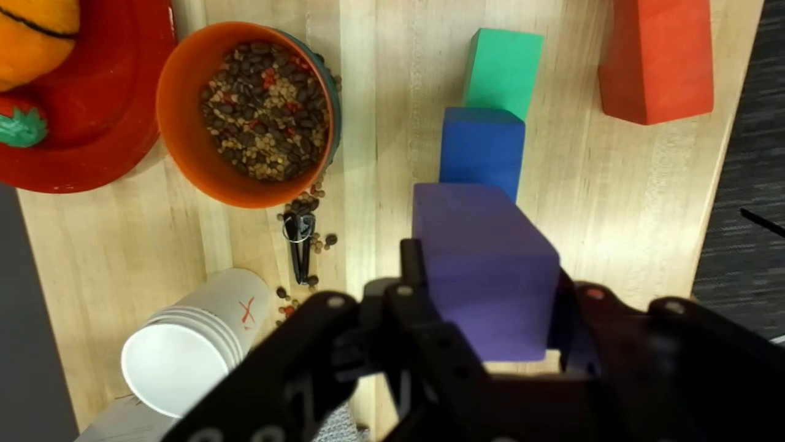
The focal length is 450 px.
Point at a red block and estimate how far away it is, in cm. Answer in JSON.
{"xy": [655, 69], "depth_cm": 25.2}
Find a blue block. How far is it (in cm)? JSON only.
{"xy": [483, 132], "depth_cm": 20.0}
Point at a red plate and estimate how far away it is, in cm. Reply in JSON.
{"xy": [94, 96], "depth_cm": 37.4}
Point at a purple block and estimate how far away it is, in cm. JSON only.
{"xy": [492, 258], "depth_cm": 12.7}
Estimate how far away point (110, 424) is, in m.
0.431
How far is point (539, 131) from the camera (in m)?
0.343
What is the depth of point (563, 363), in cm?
13.2
